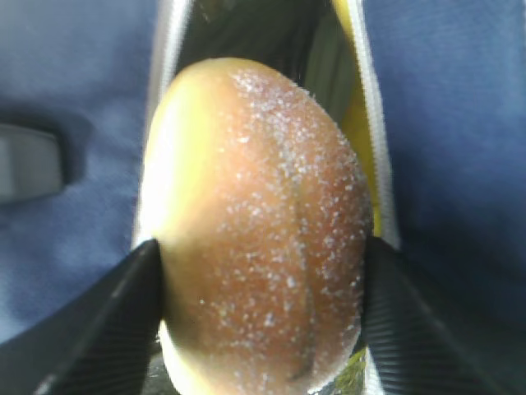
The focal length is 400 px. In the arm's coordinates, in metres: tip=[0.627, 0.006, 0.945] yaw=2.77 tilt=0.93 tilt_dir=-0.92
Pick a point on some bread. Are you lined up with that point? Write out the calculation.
Bread: at (256, 223)
Spot straight below the gripper: (261, 267)
Gap right in the image ≈ 0.019 m
Gap up in the image ≈ 0.016 m
Image right, in the arm's axes = (cos(yaw), sin(yaw)) = (cos(2.77), sin(2.77)) = (-0.932, 0.363)
Image up, in the arm's axes = (-sin(yaw), cos(yaw)) = (-0.363, -0.932)
Move = gap right · image right + gap up · image up = 0.019 · (-0.932, 0.363) + 0.016 · (-0.363, -0.932) = (-0.024, -0.008) m
Goal = tip + move = (0.627, 0.006) + (-0.024, -0.008) = (0.603, -0.002) m
Distance to move = √((-0.024)² + (-0.008)²) = 0.025 m
Lined up (within 0.02 m)? 0.025 ≥ 0.02, so no
